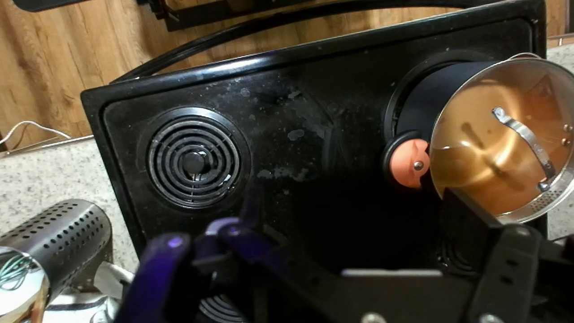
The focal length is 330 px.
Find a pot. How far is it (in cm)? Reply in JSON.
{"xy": [481, 141], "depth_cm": 56.1}
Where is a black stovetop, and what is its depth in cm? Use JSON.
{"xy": [270, 119], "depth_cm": 54.5}
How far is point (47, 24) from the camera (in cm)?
125.3
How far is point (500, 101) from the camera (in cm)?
53.4
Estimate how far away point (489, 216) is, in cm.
12.8
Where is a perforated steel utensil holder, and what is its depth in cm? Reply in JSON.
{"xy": [63, 237], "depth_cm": 49.3}
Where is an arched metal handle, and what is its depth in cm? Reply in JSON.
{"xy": [505, 119], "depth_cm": 39.2}
